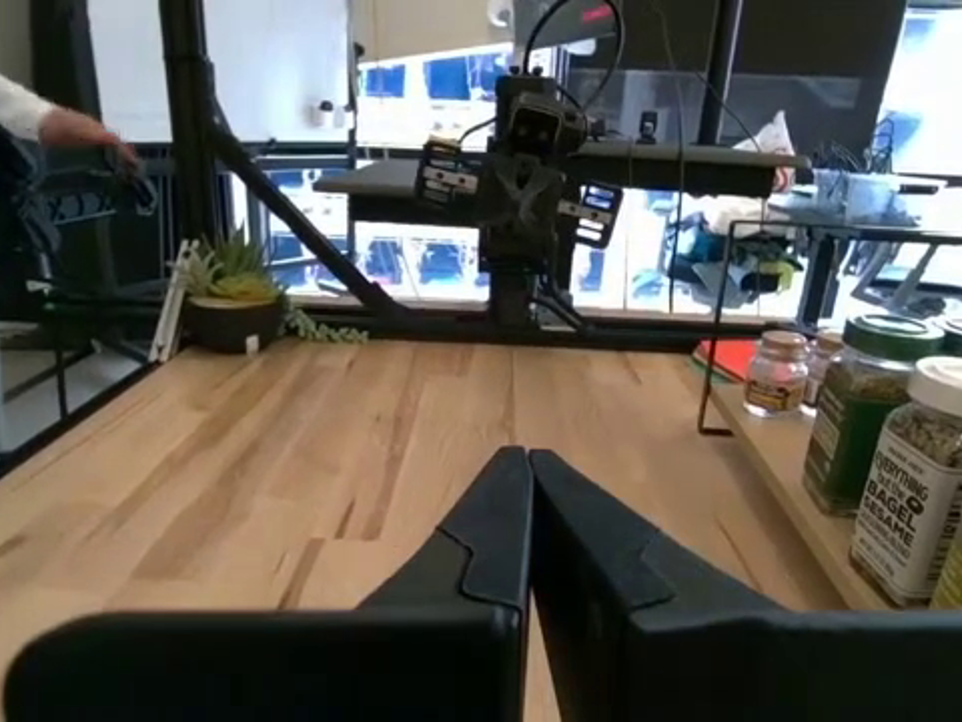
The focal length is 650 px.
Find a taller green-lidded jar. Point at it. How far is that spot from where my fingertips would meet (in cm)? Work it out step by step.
Where the fingertips would meet: pixel (530, 474), depth ≈ 10.9 cm
Taller green-lidded jar: pixel (888, 341), depth ≈ 32.4 cm
Ahead = object depth - fingertip depth = 32.4 - 10.9 = 21.5 cm
Right of the fingertips ≈ 20.1 cm
Down from the fingertips ≈ -2.9 cm
Total distance = √(ahead² + right² + down²) = √(21.5² + 20.1² + (-2.9)²) = 29.6 cm
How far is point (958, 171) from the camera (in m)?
2.694
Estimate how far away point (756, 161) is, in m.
1.001
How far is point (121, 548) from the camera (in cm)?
38.3
